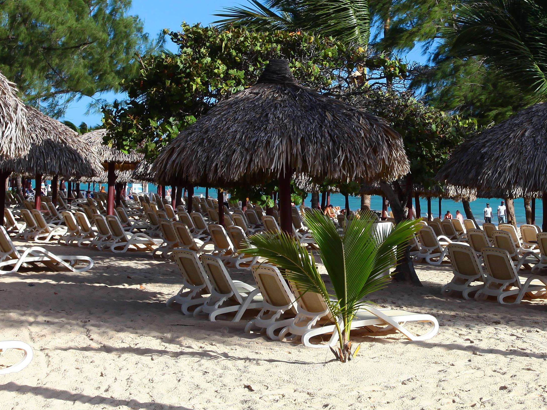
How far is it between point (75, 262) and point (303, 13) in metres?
6.28

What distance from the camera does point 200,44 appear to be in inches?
530

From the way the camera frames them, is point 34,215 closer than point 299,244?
No

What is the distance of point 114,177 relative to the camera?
1041 inches

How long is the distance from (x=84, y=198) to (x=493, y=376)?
36.1 metres

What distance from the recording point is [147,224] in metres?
24.2

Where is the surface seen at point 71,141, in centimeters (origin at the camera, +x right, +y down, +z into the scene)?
(-391, -125, 1782)

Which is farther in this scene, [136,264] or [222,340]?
[136,264]

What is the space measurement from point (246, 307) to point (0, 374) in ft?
9.33

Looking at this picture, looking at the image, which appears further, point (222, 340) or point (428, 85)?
point (428, 85)

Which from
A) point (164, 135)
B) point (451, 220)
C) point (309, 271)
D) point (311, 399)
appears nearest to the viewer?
point (311, 399)

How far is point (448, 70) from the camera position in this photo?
20.5 meters

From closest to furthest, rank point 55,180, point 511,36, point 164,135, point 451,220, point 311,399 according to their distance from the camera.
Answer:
point 311,399 < point 164,135 < point 511,36 < point 451,220 < point 55,180

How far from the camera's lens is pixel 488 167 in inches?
442

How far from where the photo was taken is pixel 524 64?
16.7 metres

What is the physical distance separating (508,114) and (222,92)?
8220 mm

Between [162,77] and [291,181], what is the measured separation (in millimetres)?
3057

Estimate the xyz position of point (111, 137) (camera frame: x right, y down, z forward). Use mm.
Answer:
(-2469, -1046, 14047)

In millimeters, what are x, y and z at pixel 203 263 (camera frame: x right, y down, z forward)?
(-696, 586, 9188)

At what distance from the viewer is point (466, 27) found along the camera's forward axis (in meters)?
17.4

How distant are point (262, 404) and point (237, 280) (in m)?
3.78

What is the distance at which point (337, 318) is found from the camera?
710 cm

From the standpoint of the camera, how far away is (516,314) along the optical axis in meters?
9.72
